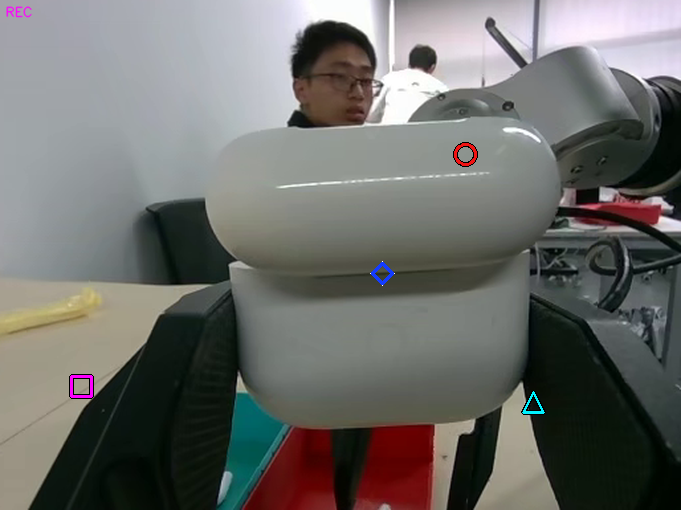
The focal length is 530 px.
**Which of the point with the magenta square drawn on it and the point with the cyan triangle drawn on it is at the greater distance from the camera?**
the point with the magenta square drawn on it

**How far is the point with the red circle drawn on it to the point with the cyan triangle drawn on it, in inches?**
~1.7 in

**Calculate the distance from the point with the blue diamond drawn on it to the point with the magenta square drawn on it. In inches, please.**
~17.4 in

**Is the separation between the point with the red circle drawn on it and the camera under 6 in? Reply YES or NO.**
YES

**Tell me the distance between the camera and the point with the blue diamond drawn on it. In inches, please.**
~3.3 in

